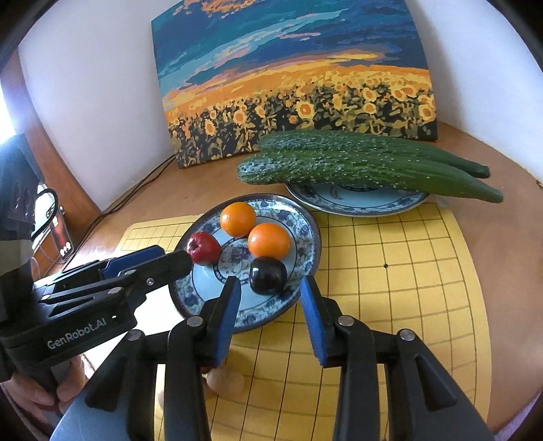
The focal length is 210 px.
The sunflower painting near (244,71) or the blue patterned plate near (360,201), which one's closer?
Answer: The blue patterned plate
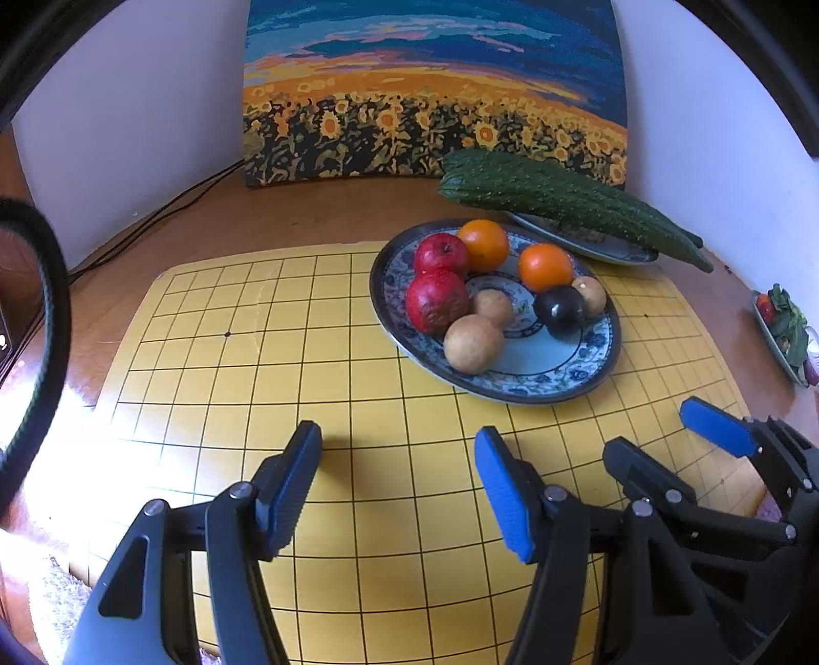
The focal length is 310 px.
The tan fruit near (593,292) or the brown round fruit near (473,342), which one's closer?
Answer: The brown round fruit
